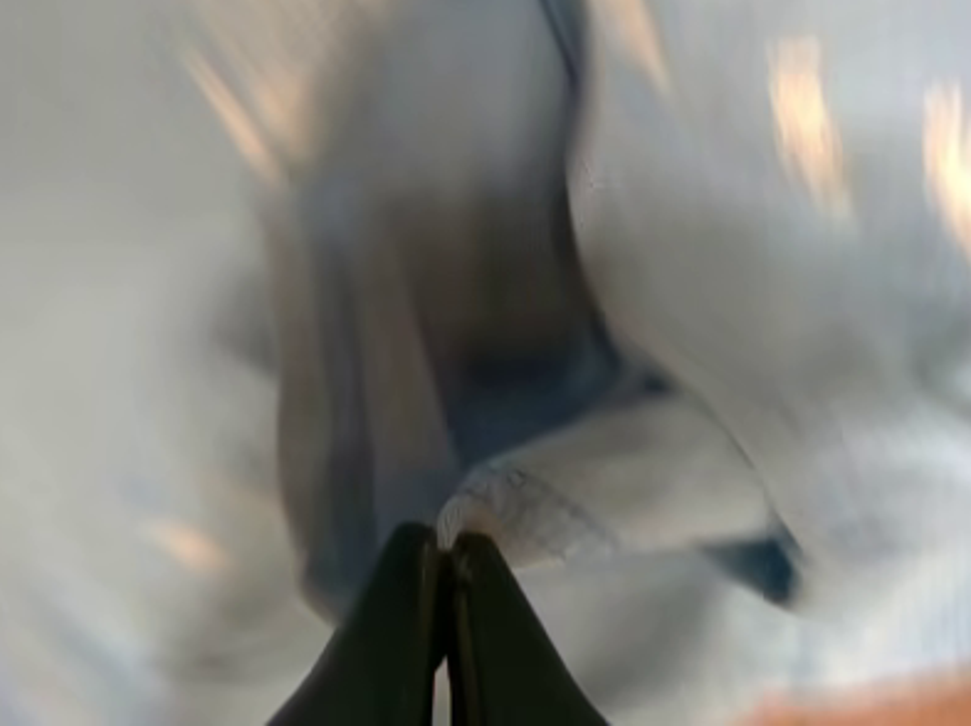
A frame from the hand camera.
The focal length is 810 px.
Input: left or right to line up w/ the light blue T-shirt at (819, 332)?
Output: right
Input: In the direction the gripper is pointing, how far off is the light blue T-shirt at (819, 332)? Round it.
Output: ~6 cm
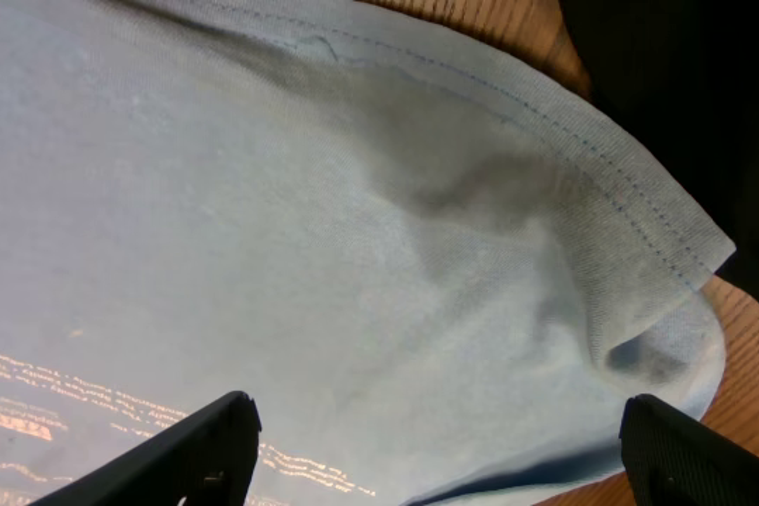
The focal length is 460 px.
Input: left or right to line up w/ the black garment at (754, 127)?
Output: right
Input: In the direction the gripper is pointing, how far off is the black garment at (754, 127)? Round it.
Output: ~4 cm
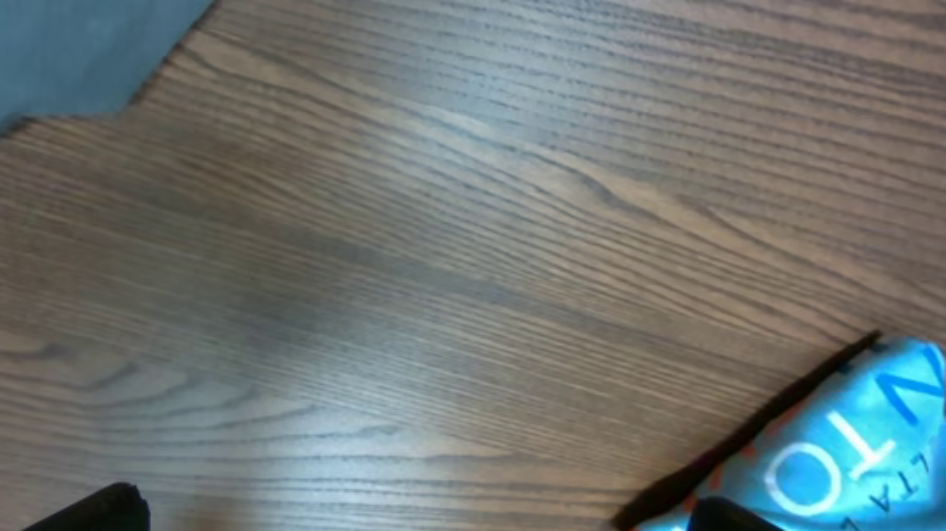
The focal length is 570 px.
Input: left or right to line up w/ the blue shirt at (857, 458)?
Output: right
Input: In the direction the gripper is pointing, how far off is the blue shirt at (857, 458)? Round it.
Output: ~17 cm
